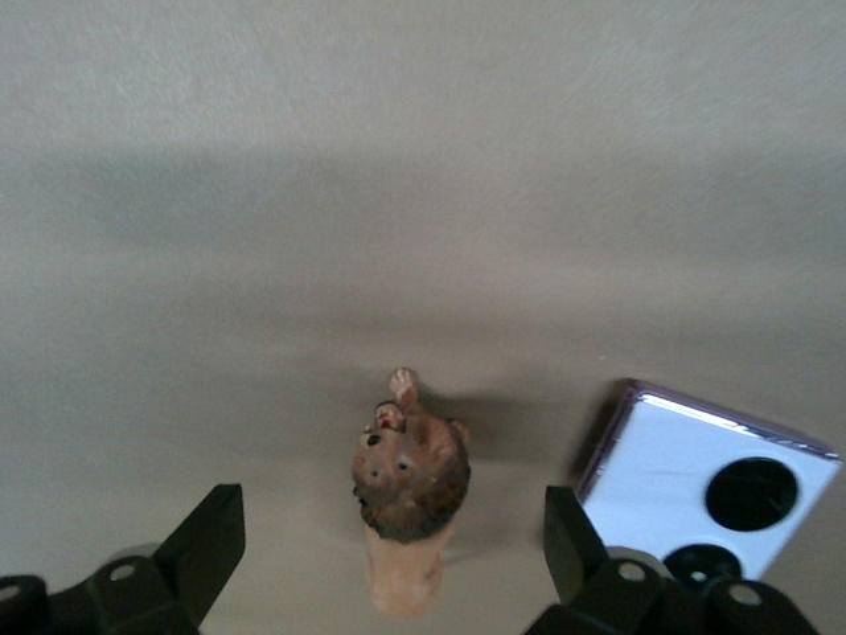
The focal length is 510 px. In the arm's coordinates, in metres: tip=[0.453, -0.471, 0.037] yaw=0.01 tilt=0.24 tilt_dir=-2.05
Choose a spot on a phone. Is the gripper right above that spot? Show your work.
Phone: at (706, 479)
Where the gripper would land: (395, 517)
Offset right in the picture ~ 0.107 m
Offset up in the picture ~ -0.001 m
Picture right, in the arm's axes = (cos(yaw), sin(yaw)) = (cos(0.01), sin(0.01)) = (1.000, 0.010)
Picture up, in the arm's axes = (-sin(yaw), cos(yaw)) = (-0.010, 1.000)
Move = offset right * picture right + offset up * picture up = 0.107 * (1.000, 0.010) + (-0.001) * (-0.010, 1.000) = (0.107, 0.000) m
Goal = tip + move = (0.453, -0.471) + (0.107, 0.000) = (0.560, -0.471) m
Distance to move = sqrt(0.107**2 + 0.000**2) = 0.107 m
Lined up (within 0.02 m)? 0.107 >= 0.02, so no
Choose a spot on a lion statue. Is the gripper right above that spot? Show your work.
Lion statue: at (409, 487)
Where the gripper would land: (395, 517)
Offset right in the picture ~ 0.009 m
Offset up in the picture ~ 0.028 m
Picture right, in the arm's axes = (cos(yaw), sin(yaw)) = (cos(0.01), sin(0.01)) = (1.000, 0.010)
Picture up, in the arm's axes = (-sin(yaw), cos(yaw)) = (-0.010, 1.000)
Move = offset right * picture right + offset up * picture up = 0.009 * (1.000, 0.010) + 0.028 * (-0.010, 1.000) = (0.009, 0.028) m
Goal = tip + move = (0.453, -0.471) + (0.009, 0.028) = (0.462, -0.443) m
Distance to move = sqrt(0.009**2 + 0.028**2) = 0.029 m
Lined up (within 0.02 m)? 0.029 >= 0.02, so no
